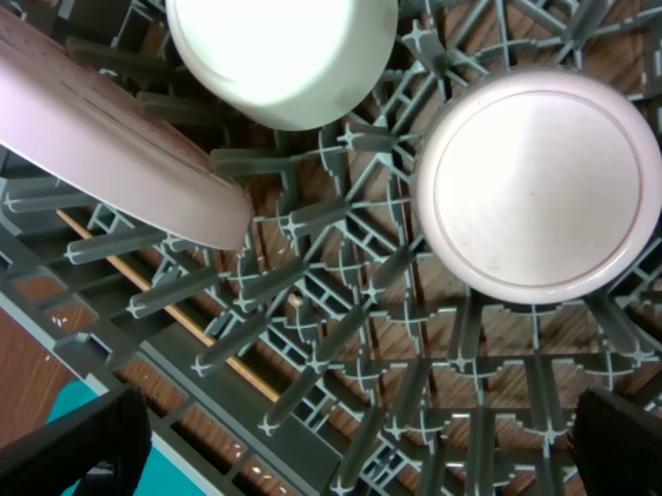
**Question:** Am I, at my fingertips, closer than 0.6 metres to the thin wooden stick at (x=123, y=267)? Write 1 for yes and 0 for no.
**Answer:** 1

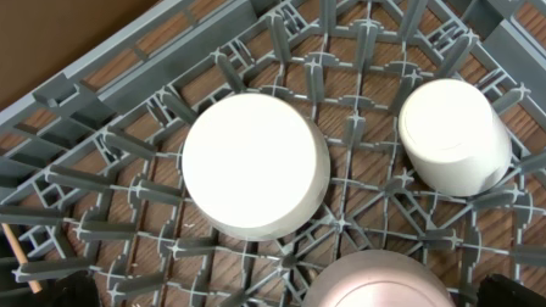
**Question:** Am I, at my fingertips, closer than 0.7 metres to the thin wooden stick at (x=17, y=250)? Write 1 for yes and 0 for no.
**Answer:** 1

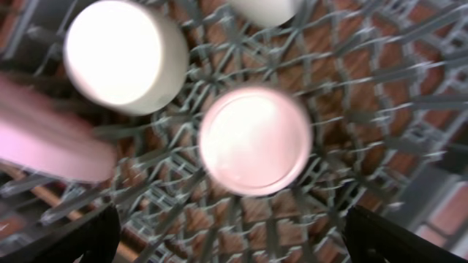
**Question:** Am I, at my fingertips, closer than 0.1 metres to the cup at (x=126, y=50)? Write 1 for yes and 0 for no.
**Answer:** 0

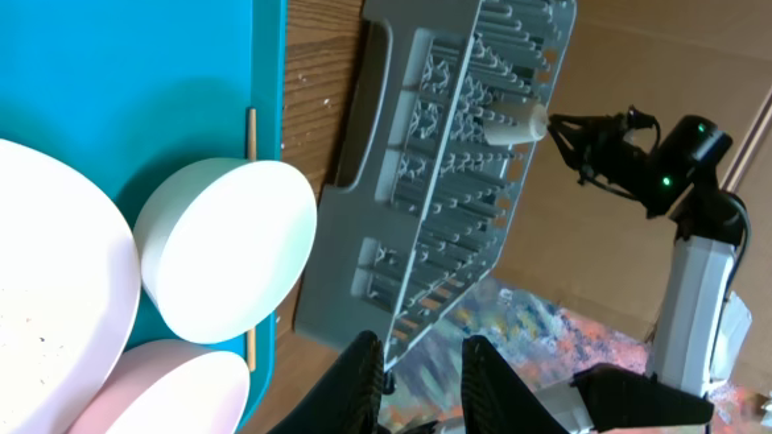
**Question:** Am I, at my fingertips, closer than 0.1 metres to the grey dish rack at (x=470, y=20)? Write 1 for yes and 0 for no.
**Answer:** 0

